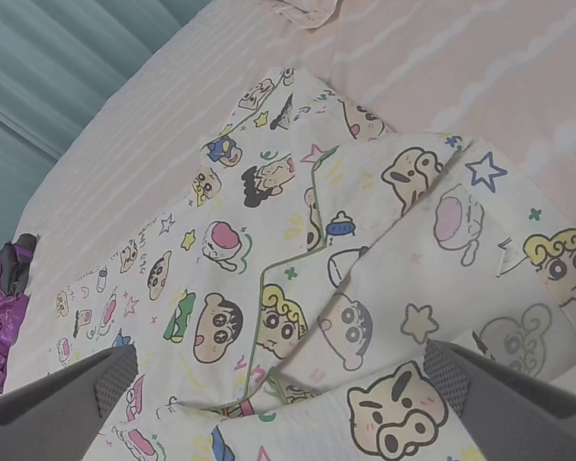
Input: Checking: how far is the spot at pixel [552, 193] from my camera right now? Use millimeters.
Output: Approximately 147mm.
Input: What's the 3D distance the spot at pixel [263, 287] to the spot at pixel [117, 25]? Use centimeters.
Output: Looks like 155.9cm.
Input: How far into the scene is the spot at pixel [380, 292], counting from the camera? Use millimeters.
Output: I'd say 176mm.
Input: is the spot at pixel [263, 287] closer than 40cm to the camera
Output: Yep
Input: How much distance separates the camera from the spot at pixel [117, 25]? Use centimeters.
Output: Roughly 112.5cm.
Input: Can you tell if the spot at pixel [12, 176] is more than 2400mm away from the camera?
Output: Nope
